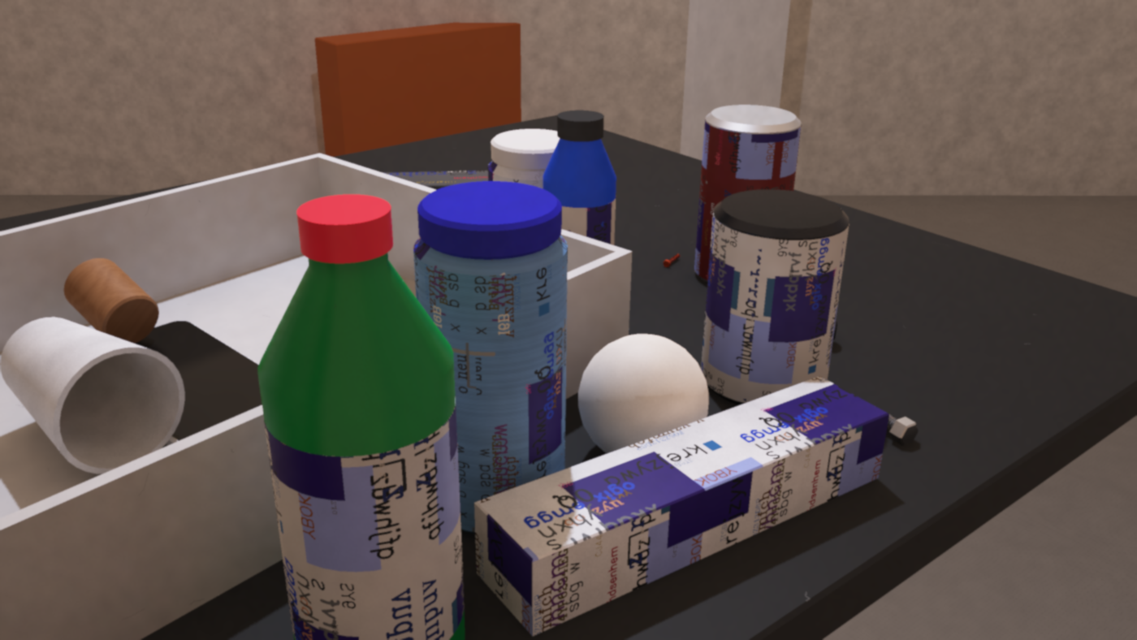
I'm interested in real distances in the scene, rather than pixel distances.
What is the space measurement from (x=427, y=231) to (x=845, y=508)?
0.244 metres

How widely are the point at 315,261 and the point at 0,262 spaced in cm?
38.2

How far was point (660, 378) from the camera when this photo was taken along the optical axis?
48.4 centimetres

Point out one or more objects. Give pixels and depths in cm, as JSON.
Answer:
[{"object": "box", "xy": [672, 499], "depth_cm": 42.6}, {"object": "cylinder", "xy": [111, 300], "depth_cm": 58.9}]

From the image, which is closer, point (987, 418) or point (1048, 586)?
point (987, 418)

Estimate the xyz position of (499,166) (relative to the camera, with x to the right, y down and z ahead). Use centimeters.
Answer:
(-4.8, -10.7, 70.4)

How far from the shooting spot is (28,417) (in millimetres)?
550

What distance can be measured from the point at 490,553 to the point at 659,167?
2.105ft

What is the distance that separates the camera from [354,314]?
322 mm

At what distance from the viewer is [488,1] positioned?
3.590 meters

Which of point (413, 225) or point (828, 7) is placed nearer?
point (413, 225)

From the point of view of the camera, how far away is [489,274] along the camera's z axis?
0.403 m

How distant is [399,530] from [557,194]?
341mm

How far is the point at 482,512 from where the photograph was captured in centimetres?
41.9

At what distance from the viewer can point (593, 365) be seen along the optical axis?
50.4 centimetres

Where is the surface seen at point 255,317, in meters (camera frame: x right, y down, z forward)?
(-0.208, -0.001, 0.667)

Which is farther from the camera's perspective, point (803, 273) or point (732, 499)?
point (803, 273)

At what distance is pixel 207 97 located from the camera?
3699 mm
